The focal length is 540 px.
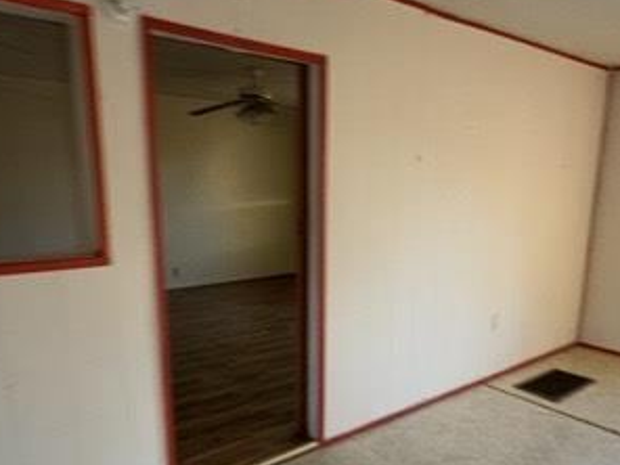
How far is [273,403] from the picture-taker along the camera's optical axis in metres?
3.49

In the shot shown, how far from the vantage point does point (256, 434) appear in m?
3.04

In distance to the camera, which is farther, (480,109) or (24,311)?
(480,109)

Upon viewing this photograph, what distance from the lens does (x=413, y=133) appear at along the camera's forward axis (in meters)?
3.12

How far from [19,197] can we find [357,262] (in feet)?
9.30

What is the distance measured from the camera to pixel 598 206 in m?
4.57

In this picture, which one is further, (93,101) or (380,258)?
(380,258)

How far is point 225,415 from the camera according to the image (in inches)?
130

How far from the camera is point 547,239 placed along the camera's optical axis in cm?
421

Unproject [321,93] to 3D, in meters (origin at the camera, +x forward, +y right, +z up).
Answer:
(2.72, 0.06, 0.65)

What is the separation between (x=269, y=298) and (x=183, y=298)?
3.48 ft

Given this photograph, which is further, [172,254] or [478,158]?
[172,254]

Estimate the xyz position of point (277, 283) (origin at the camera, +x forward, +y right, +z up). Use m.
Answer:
(7.71, -0.45, -0.78)

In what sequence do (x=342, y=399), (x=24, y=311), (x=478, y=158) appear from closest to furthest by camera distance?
(x=24, y=311) < (x=342, y=399) < (x=478, y=158)

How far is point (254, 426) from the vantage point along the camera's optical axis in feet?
10.3

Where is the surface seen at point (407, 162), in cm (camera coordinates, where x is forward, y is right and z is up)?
(311, 56, 37)

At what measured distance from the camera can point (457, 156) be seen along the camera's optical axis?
133 inches

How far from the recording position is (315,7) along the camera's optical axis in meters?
2.65

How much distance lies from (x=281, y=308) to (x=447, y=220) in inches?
123

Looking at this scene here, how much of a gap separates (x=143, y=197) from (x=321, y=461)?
1.62 meters

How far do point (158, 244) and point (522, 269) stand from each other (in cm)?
285

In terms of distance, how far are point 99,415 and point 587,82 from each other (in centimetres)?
416

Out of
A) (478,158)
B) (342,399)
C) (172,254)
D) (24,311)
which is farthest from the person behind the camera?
(172,254)
